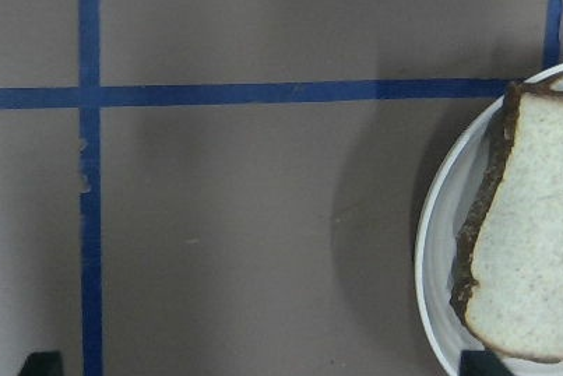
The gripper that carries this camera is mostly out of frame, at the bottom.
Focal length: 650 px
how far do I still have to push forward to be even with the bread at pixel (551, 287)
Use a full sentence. The bread at pixel (551, 287) lies ahead of the gripper tips, along the gripper axis, by 158 millimeters.
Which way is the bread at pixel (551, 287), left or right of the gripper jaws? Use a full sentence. In this image, the bread at pixel (551, 287) sits on the gripper's right.
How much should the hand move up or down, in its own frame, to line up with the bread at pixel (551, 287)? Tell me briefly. Go 35 millimeters down.
